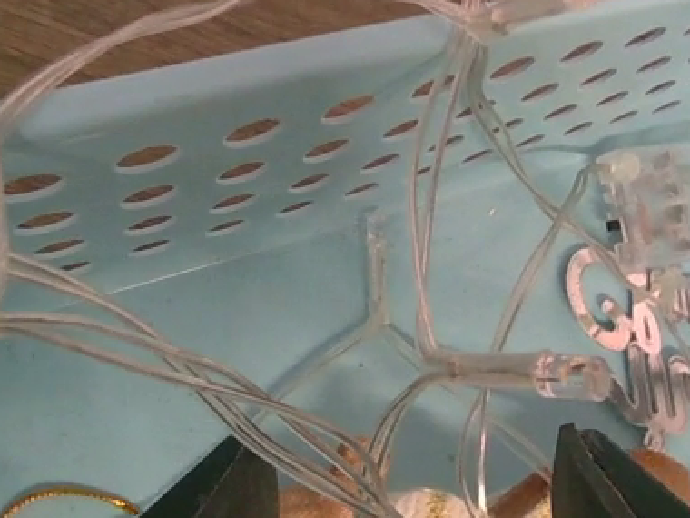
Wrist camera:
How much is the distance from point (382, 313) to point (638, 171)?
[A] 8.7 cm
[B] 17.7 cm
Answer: [A]
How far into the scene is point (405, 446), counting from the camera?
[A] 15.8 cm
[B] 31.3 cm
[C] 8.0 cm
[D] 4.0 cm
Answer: [A]
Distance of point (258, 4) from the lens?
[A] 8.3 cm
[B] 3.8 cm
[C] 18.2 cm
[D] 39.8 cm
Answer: [C]
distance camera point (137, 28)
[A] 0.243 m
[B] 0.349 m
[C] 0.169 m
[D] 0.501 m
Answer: [C]
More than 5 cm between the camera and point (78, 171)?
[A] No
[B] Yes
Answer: [B]
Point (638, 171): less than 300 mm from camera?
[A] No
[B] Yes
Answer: [B]
